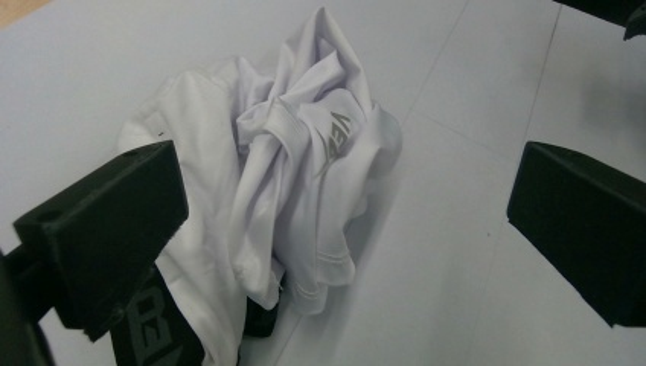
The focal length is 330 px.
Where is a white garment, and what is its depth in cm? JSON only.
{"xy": [285, 138], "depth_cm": 13.1}
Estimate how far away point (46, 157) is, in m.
0.207
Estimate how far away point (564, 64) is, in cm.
32.3
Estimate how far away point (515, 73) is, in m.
0.306
